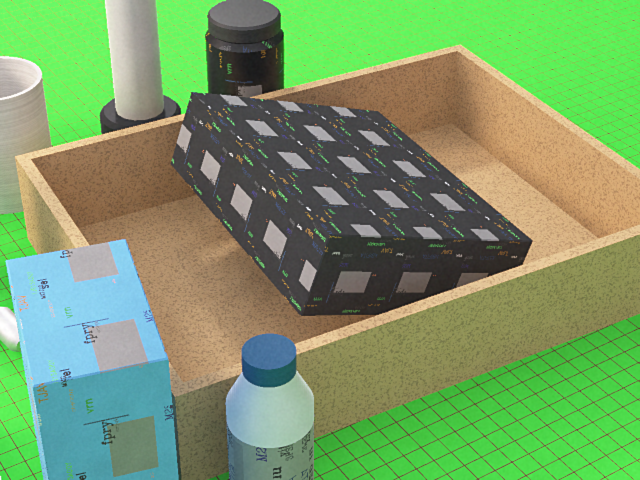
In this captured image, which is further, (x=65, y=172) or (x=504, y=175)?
(x=504, y=175)

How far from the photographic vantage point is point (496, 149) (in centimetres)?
105.0

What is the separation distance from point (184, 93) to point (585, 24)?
0.43m

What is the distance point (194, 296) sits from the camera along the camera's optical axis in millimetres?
892

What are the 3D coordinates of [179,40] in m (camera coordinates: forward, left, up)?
(1.244, 0.143, 0.203)

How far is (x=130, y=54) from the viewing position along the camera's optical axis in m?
1.00

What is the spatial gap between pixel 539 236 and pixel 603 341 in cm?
12.7

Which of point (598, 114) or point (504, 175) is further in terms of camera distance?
point (598, 114)

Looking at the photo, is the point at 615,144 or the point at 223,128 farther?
the point at 615,144

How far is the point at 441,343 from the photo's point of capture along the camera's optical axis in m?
0.79

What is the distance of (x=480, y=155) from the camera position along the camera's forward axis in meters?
1.06

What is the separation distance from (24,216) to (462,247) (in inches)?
13.65

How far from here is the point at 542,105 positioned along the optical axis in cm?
98.3

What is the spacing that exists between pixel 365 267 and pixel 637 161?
0.38 meters

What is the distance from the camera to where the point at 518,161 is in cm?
102.5

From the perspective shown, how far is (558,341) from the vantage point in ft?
2.80

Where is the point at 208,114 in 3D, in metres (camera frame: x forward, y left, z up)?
(0.883, 0.080, 0.091)

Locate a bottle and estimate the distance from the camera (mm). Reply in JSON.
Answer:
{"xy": [270, 414], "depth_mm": 663}
